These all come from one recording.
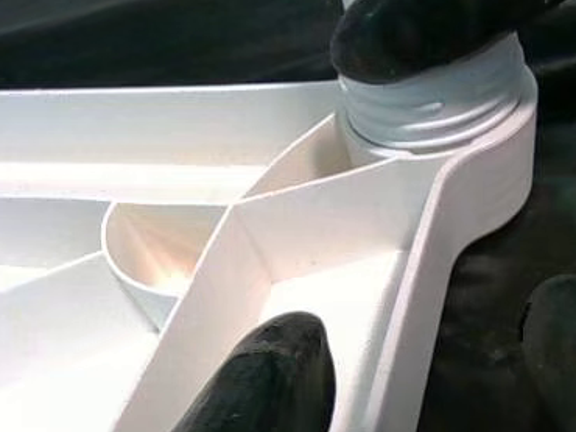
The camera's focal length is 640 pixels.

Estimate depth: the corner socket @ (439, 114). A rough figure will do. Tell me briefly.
Looks like 15cm.

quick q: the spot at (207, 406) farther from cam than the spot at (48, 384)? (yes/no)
no

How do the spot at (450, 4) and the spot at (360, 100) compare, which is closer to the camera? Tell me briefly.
Closer: the spot at (450, 4)

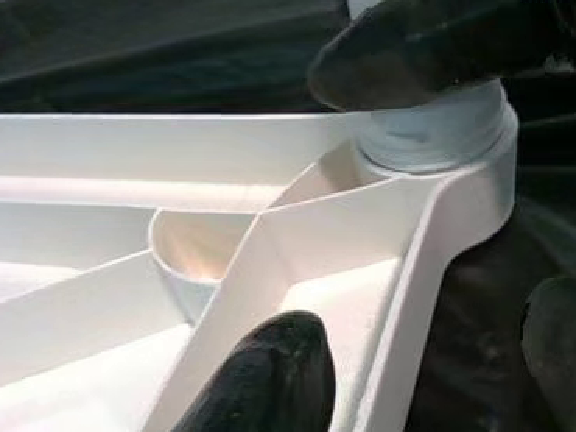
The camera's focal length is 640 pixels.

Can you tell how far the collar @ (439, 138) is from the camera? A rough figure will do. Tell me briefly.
It's roughly 16cm from the lens.

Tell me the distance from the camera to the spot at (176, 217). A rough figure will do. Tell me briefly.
About 20cm from the camera.

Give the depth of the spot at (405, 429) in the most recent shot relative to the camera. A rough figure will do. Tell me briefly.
It's 15cm away.

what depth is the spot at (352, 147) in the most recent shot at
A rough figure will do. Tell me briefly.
I'd say 19cm.

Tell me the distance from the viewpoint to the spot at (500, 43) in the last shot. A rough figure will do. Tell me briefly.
Its depth is about 12cm.

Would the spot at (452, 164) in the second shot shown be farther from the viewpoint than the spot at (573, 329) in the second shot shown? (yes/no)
yes

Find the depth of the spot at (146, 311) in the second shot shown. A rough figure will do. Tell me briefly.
It's 20cm away.

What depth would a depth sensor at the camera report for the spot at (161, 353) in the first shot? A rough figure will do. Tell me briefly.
About 15cm from the camera.

